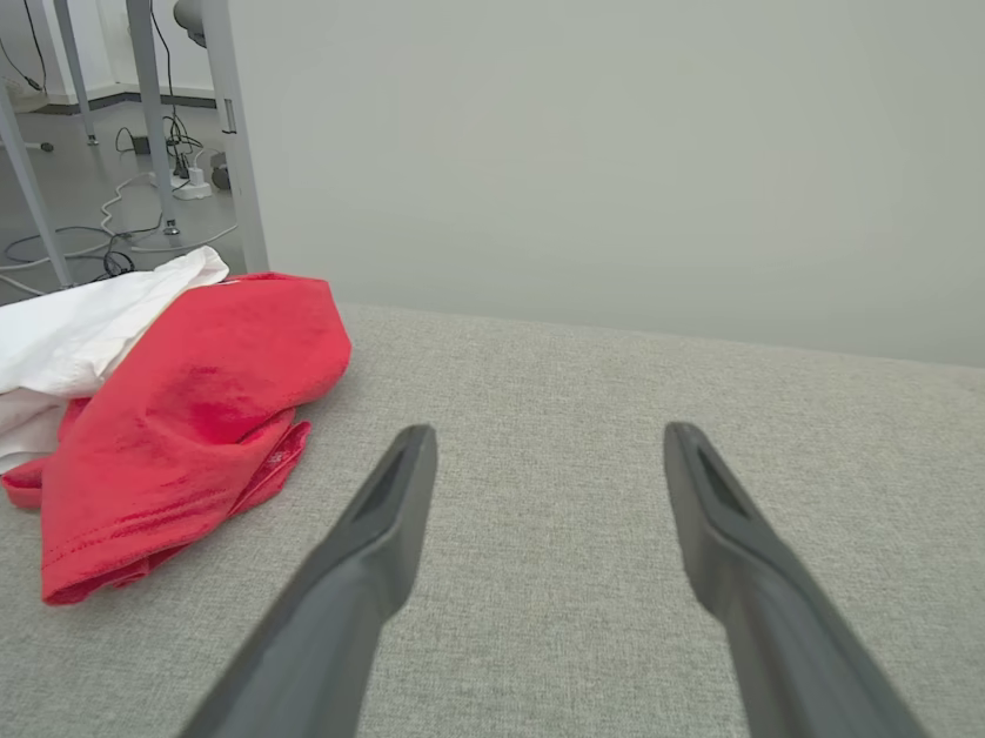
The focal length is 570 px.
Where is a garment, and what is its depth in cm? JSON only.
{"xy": [183, 438], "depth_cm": 23.1}
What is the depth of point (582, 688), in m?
0.208
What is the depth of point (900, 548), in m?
0.273
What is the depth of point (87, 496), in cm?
21.0
